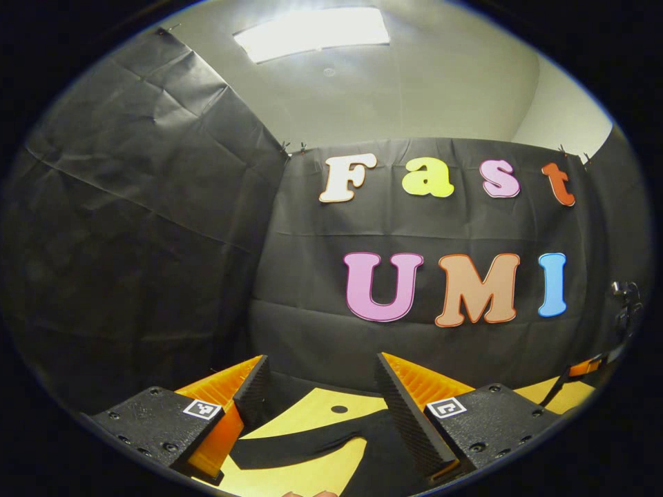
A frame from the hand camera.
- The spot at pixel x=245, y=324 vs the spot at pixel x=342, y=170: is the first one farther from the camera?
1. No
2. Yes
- 1. No
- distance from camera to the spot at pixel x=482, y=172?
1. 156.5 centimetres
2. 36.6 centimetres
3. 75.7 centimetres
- 3. 75.7 centimetres
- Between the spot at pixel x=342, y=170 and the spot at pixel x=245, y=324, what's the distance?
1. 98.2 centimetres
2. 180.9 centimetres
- 1. 98.2 centimetres
